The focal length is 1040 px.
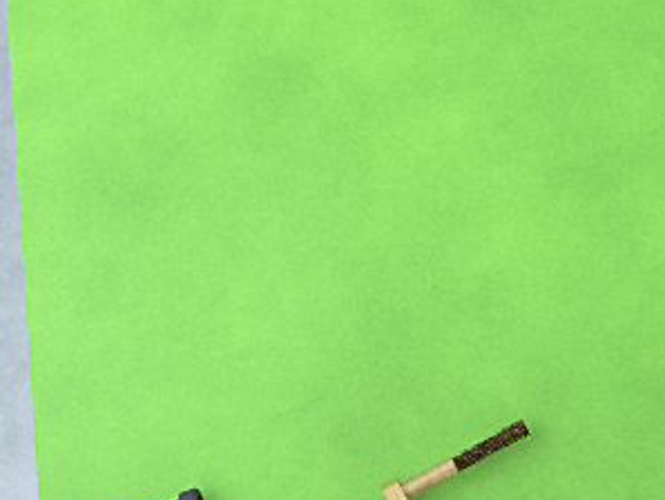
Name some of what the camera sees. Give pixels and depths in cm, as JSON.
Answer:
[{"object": "bolt", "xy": [447, 469], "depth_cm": 29.2}]

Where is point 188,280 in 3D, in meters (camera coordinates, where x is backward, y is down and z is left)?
(-0.336, 0.010, 0.046)

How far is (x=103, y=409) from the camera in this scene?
327 millimetres

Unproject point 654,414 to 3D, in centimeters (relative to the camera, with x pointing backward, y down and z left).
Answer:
(-29.3, 4.7, -9.3)

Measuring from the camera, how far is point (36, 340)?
0.339 m

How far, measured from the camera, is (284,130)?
1.140 ft

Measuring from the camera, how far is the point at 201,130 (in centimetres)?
35.4

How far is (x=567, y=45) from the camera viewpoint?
0.337 meters

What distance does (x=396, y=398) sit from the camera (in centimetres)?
31.0

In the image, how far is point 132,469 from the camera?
1.046 feet

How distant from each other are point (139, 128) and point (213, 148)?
0.093 ft

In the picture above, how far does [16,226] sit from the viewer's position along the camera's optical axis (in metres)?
1.089

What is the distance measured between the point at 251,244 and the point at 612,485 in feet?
0.439
